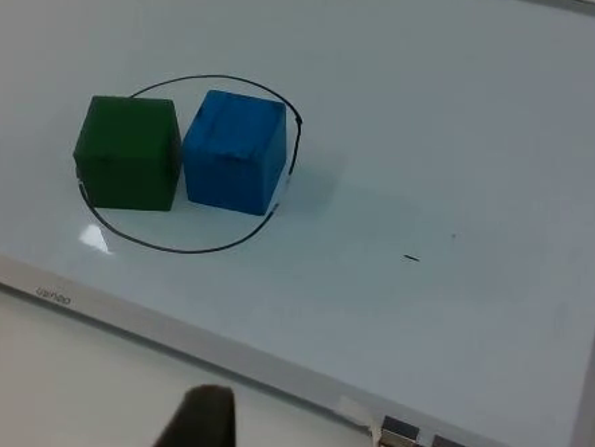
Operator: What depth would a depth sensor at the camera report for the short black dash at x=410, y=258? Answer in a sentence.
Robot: The distance from the camera to the short black dash at x=410, y=258 is 0.476 m.
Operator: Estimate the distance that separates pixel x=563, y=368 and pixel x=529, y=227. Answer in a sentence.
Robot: Going straight from pixel x=563, y=368 to pixel x=529, y=227 covers 0.095 m.
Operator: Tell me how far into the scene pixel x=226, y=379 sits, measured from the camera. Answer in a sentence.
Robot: Pixel x=226, y=379 lies at roughly 0.432 m from the camera.
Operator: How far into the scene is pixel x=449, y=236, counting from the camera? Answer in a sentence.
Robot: The camera is separated from pixel x=449, y=236 by 0.486 m.
